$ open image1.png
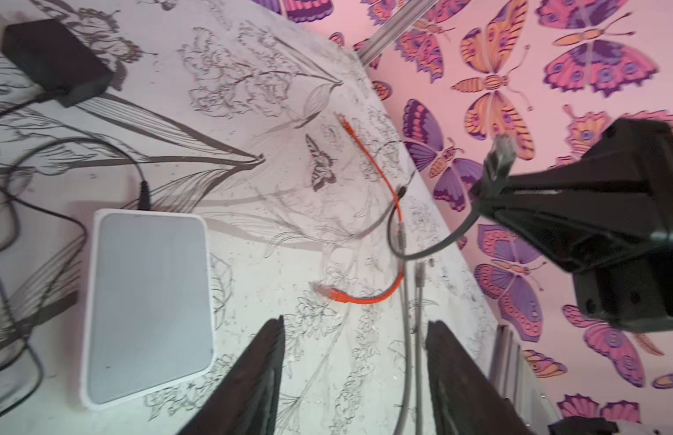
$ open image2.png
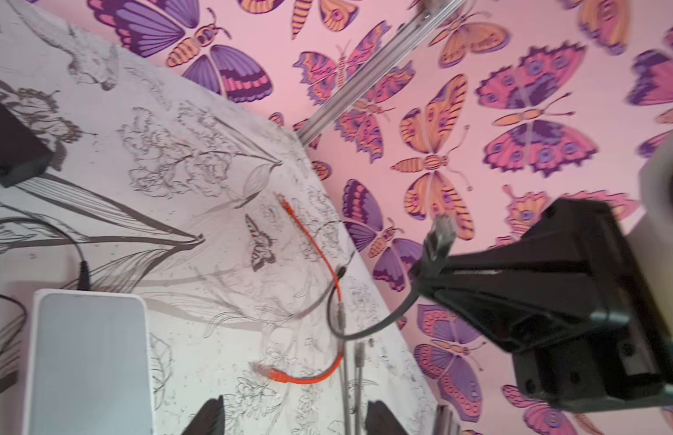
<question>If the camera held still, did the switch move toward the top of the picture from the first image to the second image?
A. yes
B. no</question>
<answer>B</answer>
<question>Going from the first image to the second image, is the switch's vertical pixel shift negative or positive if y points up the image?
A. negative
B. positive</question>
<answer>A</answer>
